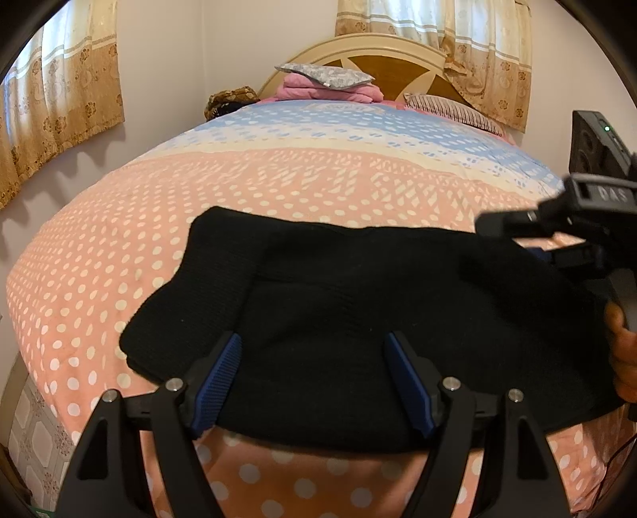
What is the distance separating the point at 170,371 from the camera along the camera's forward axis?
96mm

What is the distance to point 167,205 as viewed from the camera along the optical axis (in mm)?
231

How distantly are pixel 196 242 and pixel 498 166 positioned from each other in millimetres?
620

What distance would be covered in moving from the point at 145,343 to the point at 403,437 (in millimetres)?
129

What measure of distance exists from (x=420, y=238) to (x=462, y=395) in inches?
4.47

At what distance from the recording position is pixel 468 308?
4.92 inches

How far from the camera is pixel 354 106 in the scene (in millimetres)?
878

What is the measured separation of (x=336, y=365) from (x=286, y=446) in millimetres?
45

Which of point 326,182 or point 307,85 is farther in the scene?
point 307,85

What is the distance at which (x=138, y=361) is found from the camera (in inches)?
3.82

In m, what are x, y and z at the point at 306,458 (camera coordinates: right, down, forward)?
(-0.002, 0.080, 0.084)

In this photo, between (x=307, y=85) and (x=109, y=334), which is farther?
(x=307, y=85)

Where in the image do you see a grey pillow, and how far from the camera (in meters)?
[327,80], 0.956 meters

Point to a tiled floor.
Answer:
(36, 430)

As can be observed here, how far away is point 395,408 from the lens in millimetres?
86

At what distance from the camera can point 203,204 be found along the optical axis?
228 mm

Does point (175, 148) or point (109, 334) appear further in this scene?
point (175, 148)

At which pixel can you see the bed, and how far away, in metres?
(319, 179), 0.270 metres

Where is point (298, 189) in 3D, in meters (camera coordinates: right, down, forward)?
(-0.014, -0.089, 0.250)

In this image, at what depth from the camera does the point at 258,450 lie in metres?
0.086
